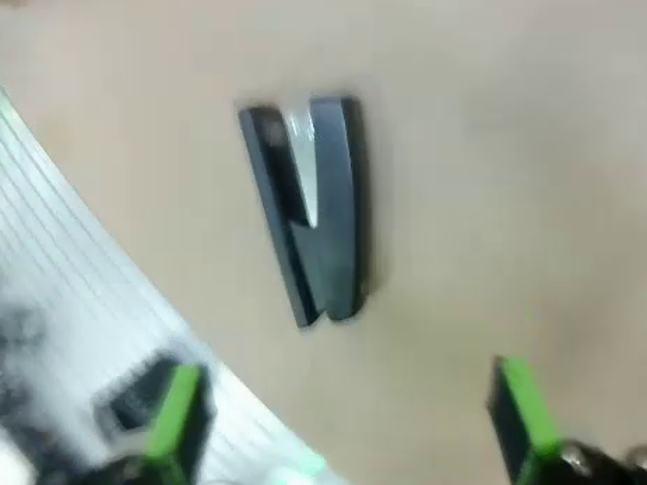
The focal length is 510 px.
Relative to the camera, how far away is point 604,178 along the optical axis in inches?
8.51

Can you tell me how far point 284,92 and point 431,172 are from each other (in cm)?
9.0

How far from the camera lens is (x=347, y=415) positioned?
0.307m

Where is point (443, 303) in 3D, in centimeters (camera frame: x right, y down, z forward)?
(6.5, 3.3, 26.4)

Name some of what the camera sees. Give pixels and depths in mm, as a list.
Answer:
- stapler (312,210): 253 mm

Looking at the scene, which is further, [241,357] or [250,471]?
[250,471]

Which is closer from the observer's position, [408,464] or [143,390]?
[408,464]

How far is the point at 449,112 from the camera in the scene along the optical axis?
0.775 ft

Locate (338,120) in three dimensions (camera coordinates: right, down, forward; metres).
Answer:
(0.007, -0.057, 0.230)

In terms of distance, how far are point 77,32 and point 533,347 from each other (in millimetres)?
360

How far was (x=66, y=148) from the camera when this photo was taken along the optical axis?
0.338 m

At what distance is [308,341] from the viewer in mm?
301

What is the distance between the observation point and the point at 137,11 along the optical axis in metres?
0.286

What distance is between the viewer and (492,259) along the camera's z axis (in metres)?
0.248

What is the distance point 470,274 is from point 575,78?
0.113 m

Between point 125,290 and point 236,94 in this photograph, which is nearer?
point 236,94

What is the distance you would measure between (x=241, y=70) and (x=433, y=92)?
0.109 m

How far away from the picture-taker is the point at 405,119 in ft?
0.804
